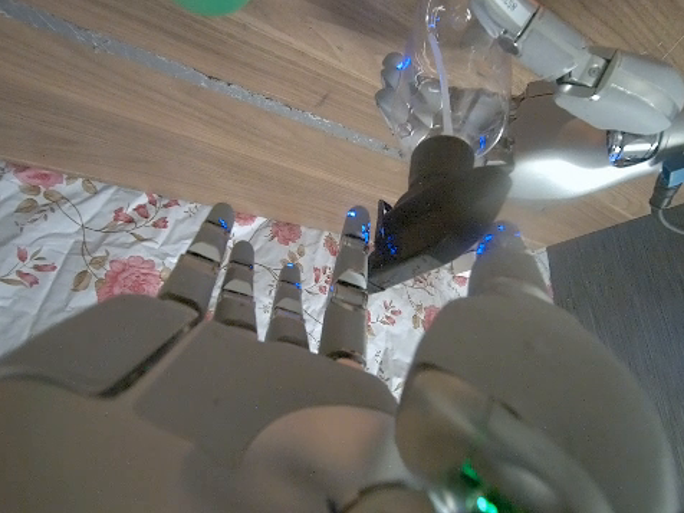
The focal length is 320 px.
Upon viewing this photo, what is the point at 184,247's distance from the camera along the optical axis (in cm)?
51.5

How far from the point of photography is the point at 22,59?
0.29 metres

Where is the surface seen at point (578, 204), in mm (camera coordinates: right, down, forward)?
(434, -87, 609)

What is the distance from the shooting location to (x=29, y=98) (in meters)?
0.33

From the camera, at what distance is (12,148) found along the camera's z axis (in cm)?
39.8

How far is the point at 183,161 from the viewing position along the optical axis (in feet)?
1.44

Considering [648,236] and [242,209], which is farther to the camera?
[648,236]

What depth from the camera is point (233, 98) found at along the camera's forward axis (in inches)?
13.59

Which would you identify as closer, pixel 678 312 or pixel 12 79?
pixel 12 79

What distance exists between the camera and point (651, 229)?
5.083 ft

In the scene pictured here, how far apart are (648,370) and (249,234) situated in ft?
6.04

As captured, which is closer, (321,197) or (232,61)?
(232,61)

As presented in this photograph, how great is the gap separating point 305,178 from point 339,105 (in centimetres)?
14.7

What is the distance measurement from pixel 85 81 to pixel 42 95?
56 millimetres

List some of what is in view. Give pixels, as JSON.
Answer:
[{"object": "bottle", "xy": [457, 63]}, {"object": "nozzle", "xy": [434, 200]}]

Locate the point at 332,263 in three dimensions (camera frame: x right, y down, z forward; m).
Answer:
(-0.020, 0.014, 0.641)

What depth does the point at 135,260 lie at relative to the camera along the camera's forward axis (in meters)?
0.47

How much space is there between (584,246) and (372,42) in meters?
1.92
